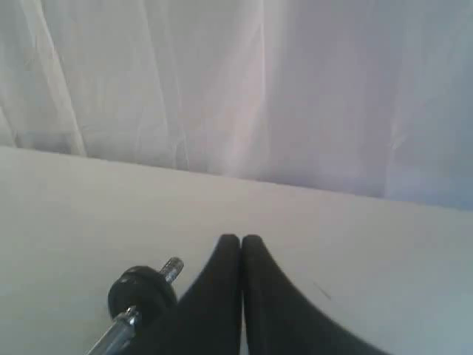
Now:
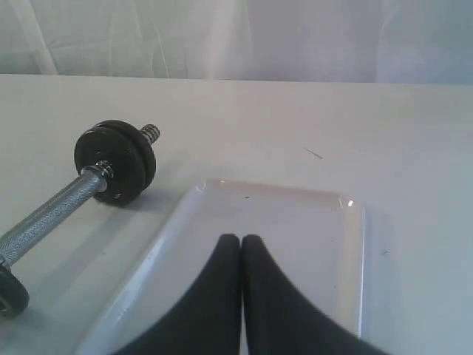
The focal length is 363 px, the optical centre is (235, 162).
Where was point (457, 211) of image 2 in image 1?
out of view
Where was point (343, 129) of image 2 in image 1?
[351, 259]
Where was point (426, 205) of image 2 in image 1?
out of view
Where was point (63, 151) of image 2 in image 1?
[93, 265]
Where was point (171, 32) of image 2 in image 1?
[195, 132]
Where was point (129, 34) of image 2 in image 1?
[156, 129]
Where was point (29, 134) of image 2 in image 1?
[62, 239]
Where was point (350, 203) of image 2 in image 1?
out of view
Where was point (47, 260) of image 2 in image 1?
out of view
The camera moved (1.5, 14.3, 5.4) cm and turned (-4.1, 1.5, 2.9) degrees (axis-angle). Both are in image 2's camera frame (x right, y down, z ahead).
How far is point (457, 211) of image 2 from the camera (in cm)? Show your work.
Same point in image 1: out of view, so can't triangulate
Estimated depth: about 35.1 cm
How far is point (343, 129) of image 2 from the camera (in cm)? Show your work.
Same point in image 1: (351, 259)
Lens distortion: small
With the camera's turn undone = (351, 259) rotated by (4.1, -1.5, -2.9) degrees = (343, 225)
Parallax in y = 225 - 129 = 96 px
Pixels from centre = 225 - 162 = 63 px
Depth = (focal length * move down - pixels from centre * move ahead) / parallax = (363 * 14.3 - 63 * 5.4) / 96 = (5190.9 - 340.2) / 96 = 4850.7 / 96 = 50.5 cm
